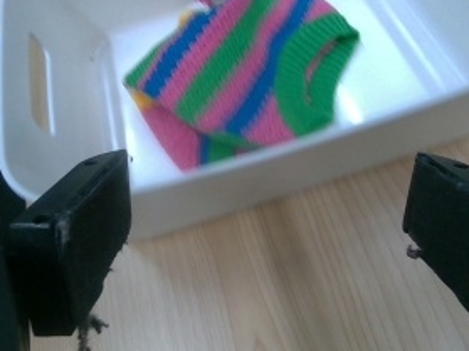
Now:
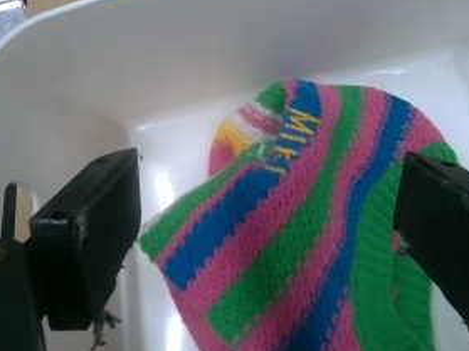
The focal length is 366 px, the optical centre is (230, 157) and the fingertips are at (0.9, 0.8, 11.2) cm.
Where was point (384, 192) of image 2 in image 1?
[296, 41]
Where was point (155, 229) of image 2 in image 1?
[136, 68]
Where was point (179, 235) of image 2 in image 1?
[152, 65]
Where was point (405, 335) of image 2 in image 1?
[315, 114]
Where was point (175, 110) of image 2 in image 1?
[145, 20]
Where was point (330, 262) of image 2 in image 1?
[258, 71]
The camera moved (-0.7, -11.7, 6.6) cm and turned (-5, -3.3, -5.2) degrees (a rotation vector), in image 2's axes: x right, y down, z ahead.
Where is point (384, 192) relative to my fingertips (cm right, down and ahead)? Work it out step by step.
Same point in image 1: (296, 41)
Lens distortion: small
With the camera's turn undone = (296, 41) rotated by (5, 3.3, 5.2) degrees = (333, 11)
Disparity in y = 11 − 192 = -181 px
Pixels from centre = 11 − 157 = -146 px
Depth = (focal length × move down − pixels from centre × move ahead) / disparity = (366 × (-11.7) − (-146) × 6.6) / (-181) = (-4282.2 − (-963.6)) / (-181) = -3318.6 / (-181) = 18.3 cm
Right of the camera = (x − centre x) × depth / focal length = (384 − 230) × 18.3 / 366 = 7.7 cm
Down from the camera = (y − centre y) × depth / focal length = (192 − 157) × 18.3 / 366 = 1.8 cm
Offset = (right, down, depth) − fingertips = (7.7, 1.8, 18.3) − (0.9, 0.8, 11.2) = (6.8, 1.0, 7.1) cm
Between the fingers? no
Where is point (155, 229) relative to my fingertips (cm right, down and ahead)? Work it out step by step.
Same point in image 1: (136, 68)
Lens distortion: small
With the camera's turn undone = (136, 68) rotated by (5, 3.3, 5.2) degrees = (166, 27)
Disparity in y = 27 − 229 = -202 px
Pixels from centre = 27 − 157 = -130 px
Depth = (focal length × move down − pixels from centre × move ahead) / disparity = (366 × (-11.7) − (-130) × 6.6) / (-202) = (-4282.2 − (-858)) / (-202) = -3424.2 / (-202) = 17.0 cm
Right of the camera = (x − centre x) × depth / focal length = (155 − 230) × 17.0 / 366 = -3.5 cm
Down from the camera = (y − centre y) × depth / focal length = (229 − 157) × 17.0 / 366 = 3.3 cm
Offset = (right, down, depth) − fingertips = (-3.5, 3.3, 17.0) − (0.9, 0.8, 11.2) = (-4.4, 2.5, 5.8) cm
Between the fingers? no
